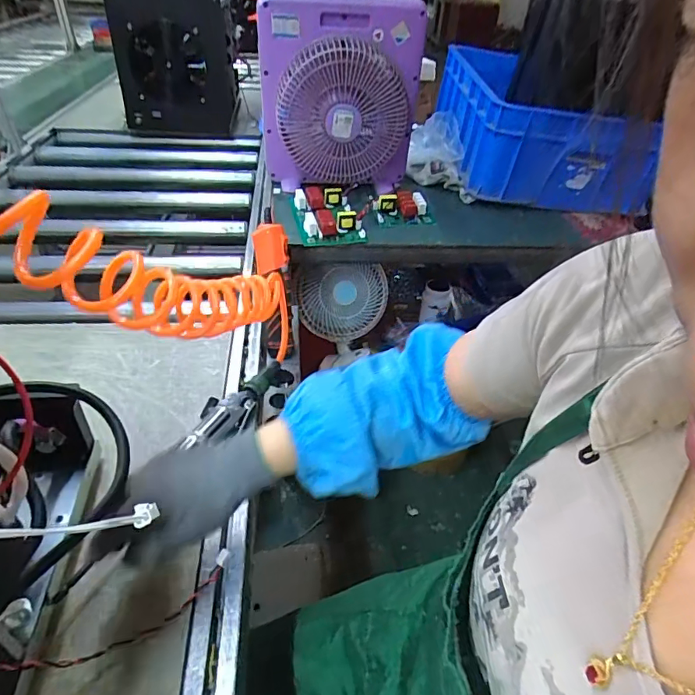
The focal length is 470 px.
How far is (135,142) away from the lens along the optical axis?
49.36 inches

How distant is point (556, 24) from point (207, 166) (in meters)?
0.832

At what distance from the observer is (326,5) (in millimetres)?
809

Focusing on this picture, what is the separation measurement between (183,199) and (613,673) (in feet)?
3.632

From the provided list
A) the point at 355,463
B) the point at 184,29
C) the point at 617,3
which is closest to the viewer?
the point at 355,463

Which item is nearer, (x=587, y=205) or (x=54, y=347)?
(x=54, y=347)

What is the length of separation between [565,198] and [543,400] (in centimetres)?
89.0

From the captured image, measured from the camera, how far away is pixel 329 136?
0.942m

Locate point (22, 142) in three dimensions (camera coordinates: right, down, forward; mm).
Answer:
(-799, -504, 1167)

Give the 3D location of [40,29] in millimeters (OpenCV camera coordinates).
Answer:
(-1276, -1321, 1973)

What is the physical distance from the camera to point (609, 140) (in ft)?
3.128

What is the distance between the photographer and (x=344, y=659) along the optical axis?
0.509 m

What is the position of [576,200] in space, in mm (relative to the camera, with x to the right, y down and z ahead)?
(492, -316, 1020)

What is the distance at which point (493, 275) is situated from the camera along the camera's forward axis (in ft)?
4.642

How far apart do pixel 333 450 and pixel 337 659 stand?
0.271 m

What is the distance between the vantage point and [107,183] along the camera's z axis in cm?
111.3

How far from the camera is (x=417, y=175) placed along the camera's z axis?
1.129 metres

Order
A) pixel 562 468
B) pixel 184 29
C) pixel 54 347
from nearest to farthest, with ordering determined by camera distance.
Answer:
pixel 562 468
pixel 54 347
pixel 184 29

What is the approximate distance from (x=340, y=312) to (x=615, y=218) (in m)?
0.632

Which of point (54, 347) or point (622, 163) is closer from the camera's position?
point (54, 347)

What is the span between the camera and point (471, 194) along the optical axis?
1.029 metres

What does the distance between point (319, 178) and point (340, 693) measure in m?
0.880
